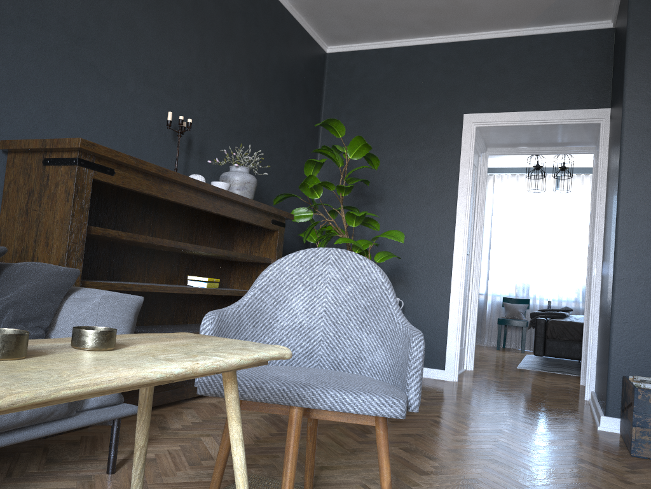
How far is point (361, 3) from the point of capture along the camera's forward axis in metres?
4.58

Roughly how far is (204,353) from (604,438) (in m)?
2.86

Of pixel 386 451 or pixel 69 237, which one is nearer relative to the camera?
pixel 386 451

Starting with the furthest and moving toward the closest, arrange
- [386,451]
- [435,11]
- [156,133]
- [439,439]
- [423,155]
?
[423,155] → [435,11] → [156,133] → [439,439] → [386,451]

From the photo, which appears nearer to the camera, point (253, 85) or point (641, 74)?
point (641, 74)

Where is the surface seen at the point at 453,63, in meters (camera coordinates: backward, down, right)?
(-4.98, -1.68, 1.13)

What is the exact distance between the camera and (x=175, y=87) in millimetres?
3420

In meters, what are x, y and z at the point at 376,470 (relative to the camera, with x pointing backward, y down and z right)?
(-2.14, 0.82, 0.19)

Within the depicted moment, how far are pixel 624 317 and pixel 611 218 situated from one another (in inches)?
28.4

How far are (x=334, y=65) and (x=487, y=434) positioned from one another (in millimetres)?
3801

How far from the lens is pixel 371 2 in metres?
4.55

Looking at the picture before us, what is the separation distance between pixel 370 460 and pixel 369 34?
13.1 feet

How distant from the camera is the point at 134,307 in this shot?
1.91 meters

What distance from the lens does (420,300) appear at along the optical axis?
490 cm

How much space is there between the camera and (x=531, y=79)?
15.5ft

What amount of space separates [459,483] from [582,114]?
348cm

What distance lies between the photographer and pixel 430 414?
10.8ft

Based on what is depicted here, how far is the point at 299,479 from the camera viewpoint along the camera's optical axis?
1.97 metres

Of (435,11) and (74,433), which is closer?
(74,433)

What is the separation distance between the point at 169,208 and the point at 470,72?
2985mm

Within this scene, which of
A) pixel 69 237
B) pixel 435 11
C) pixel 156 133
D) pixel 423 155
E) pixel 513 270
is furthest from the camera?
pixel 513 270

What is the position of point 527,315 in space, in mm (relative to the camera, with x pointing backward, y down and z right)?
(-8794, 965, 3149)

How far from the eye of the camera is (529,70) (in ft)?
15.5
